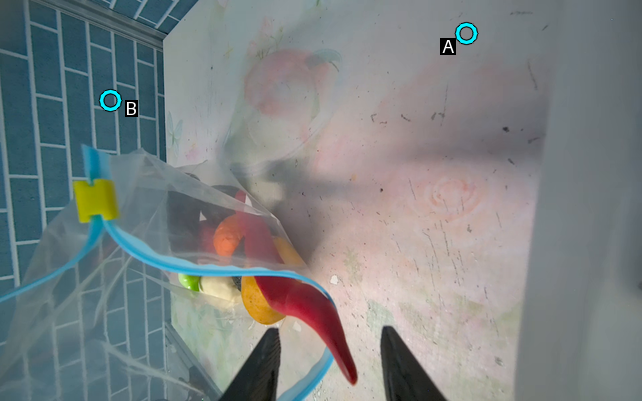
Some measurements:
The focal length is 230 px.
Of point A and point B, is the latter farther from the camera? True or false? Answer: True
